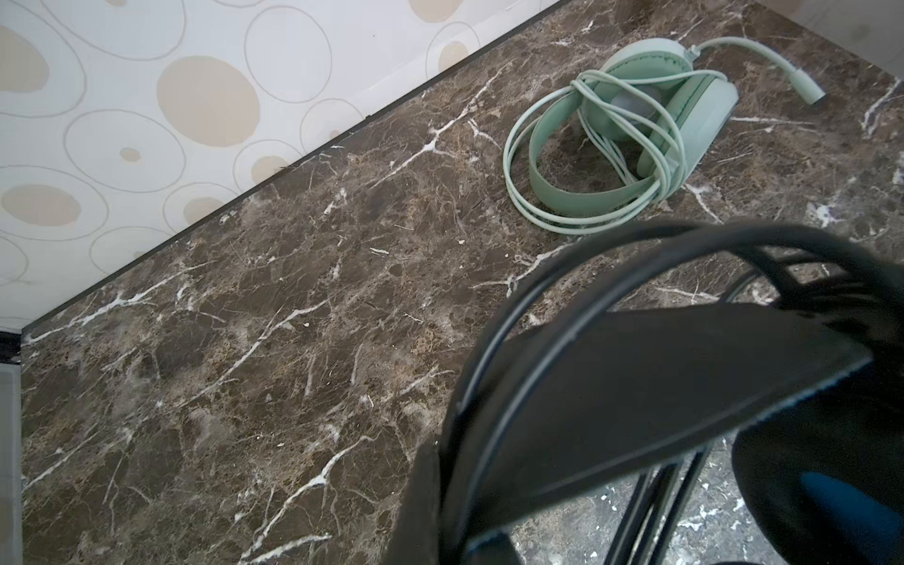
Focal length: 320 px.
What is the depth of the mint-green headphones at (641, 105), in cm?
32.9
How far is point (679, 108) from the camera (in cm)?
29.6
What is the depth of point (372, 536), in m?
0.293
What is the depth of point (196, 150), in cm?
41.7
